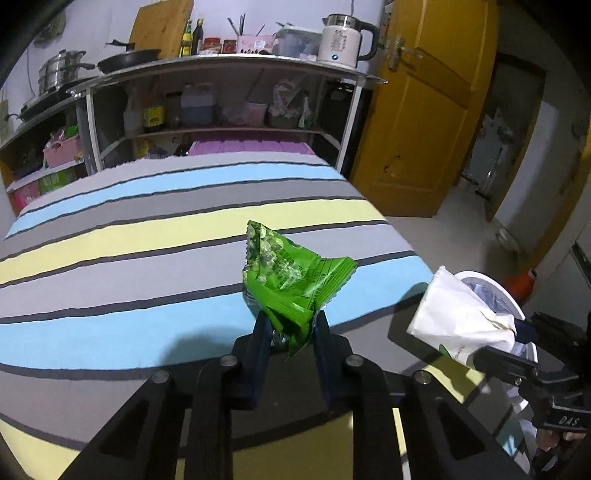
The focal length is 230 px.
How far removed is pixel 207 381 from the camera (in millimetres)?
66

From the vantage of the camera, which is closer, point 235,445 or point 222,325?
point 235,445

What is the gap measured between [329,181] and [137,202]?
0.254m

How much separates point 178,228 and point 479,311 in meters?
0.256

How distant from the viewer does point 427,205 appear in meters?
1.302

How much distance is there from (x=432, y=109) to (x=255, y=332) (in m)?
1.265

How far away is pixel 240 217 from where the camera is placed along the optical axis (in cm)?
21.9

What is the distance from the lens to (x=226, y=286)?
0.526 feet

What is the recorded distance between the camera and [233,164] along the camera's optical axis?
29.8 centimetres

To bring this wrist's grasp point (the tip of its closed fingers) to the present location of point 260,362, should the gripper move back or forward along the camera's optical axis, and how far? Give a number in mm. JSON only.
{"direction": "back", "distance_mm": 48}

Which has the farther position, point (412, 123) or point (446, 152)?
point (446, 152)

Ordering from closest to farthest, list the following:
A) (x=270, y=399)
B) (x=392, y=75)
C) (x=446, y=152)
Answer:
(x=270, y=399) < (x=392, y=75) < (x=446, y=152)

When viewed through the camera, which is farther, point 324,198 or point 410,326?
point 324,198

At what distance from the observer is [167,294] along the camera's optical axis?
0.479 ft

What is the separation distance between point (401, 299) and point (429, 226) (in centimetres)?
143.7

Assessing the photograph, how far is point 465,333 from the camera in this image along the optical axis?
0.105 meters

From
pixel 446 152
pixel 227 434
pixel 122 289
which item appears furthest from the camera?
pixel 446 152

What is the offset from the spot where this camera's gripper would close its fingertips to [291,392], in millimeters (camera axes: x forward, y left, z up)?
(-15, 1, -43)

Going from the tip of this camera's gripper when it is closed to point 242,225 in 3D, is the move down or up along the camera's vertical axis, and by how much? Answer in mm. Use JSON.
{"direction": "up", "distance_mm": 66}

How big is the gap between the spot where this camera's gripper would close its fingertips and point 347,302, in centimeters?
5.4

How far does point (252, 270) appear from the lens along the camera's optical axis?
117mm

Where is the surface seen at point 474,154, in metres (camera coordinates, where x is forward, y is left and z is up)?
(1.993, -2.331, 1.342)

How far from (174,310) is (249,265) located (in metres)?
0.069

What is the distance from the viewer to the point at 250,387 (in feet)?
0.223

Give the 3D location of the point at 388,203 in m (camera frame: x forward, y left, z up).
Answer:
(1.194, -0.545, 0.315)

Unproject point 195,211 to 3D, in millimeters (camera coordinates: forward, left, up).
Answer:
(216, 100, 49)

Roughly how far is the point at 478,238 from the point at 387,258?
188.0cm
